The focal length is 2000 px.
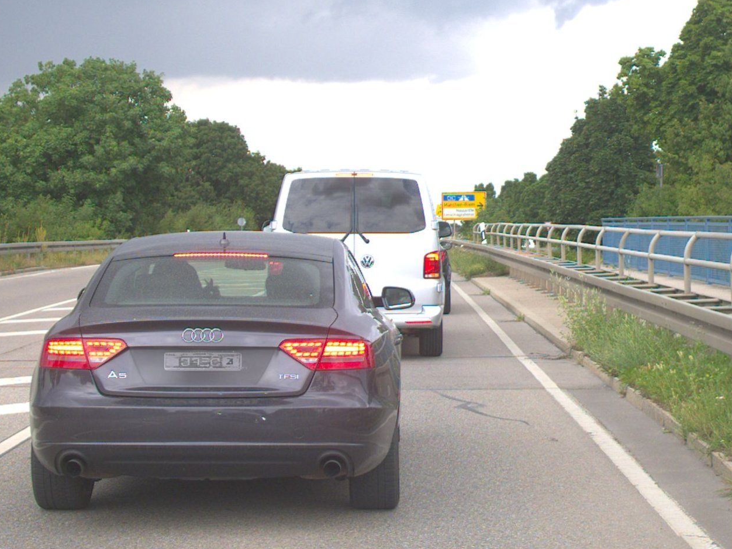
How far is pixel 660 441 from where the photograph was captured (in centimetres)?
1328

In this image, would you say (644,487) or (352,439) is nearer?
(352,439)

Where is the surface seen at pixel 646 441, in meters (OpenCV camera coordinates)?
(1.87, 1.10, 13.28)

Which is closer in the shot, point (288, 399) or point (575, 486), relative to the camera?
point (288, 399)

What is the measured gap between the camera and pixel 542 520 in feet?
32.1

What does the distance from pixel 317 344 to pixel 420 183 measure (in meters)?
11.4

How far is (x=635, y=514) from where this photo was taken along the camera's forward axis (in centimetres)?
1007

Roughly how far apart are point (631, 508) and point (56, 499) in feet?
9.49

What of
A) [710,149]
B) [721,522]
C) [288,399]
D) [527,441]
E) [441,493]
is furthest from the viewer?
[710,149]

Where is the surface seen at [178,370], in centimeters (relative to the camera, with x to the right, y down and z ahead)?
(-86, 44, 923)

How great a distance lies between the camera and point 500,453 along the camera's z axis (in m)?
12.6

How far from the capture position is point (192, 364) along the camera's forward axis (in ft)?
30.4

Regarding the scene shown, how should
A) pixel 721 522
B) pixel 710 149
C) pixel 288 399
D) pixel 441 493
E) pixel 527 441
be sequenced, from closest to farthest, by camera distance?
pixel 288 399, pixel 721 522, pixel 441 493, pixel 527 441, pixel 710 149

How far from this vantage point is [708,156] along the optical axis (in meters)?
52.7

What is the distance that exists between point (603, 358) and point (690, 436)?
6.34 meters

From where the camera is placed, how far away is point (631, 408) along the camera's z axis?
15486mm

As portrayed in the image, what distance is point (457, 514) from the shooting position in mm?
10134

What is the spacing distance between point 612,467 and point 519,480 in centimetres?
79

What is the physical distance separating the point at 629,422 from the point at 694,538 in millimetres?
5227

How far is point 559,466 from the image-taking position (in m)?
12.0

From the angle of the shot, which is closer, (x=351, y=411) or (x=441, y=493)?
(x=351, y=411)

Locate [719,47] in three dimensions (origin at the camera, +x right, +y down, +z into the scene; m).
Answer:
(9.60, -6.11, 54.02)

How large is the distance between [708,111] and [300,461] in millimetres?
45831
